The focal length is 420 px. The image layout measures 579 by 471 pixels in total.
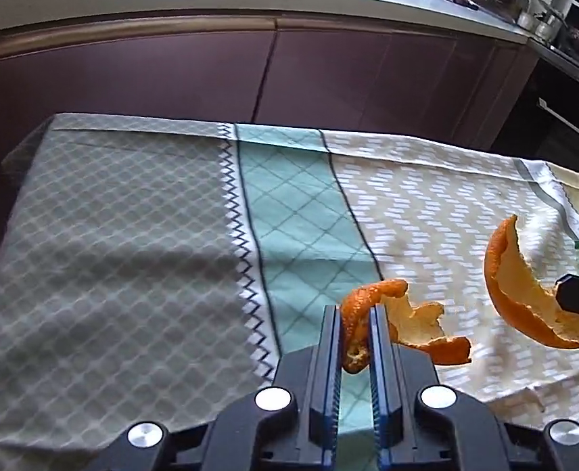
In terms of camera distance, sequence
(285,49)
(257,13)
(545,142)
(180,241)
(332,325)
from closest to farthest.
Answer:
(332,325)
(180,241)
(257,13)
(285,49)
(545,142)

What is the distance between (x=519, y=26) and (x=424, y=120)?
1028 millimetres

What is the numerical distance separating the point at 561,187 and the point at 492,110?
1.35 metres

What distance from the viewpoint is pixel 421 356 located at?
0.10 meters

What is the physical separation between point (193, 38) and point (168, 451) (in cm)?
55.7

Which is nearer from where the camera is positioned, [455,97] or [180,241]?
[180,241]

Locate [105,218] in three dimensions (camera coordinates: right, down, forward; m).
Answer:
(-0.120, -0.010, 0.253)

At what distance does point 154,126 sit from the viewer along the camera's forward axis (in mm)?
333

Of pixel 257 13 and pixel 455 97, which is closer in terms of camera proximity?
pixel 257 13

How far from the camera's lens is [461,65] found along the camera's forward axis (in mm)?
1158

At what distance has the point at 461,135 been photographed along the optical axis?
1.59 metres

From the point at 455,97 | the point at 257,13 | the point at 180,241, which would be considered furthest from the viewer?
the point at 455,97

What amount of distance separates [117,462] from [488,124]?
1912 mm

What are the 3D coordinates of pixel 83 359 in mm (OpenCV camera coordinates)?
(-104, 62, 185)

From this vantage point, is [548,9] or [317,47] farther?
[548,9]

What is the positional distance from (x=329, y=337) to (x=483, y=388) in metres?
0.17

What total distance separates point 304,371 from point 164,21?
1.686 feet

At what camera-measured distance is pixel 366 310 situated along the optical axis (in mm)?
125

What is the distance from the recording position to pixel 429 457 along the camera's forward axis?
0.07 m

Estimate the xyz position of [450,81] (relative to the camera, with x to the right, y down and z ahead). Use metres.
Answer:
(0.498, -0.484, 1.182)

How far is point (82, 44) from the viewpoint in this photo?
1.362 feet

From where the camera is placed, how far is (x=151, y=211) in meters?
0.27

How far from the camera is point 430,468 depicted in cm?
6.5
